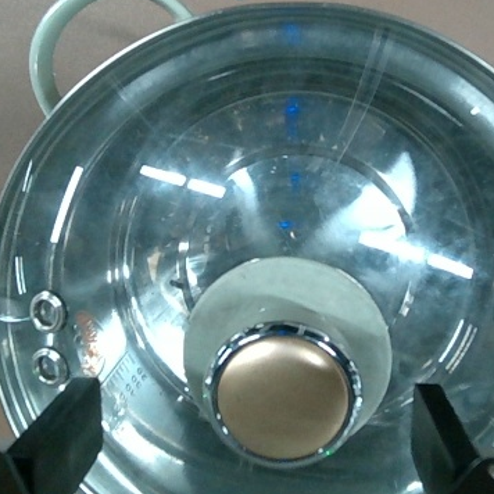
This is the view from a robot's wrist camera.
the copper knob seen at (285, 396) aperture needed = 1.4 in.
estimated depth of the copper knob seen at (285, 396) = 5.8 in.
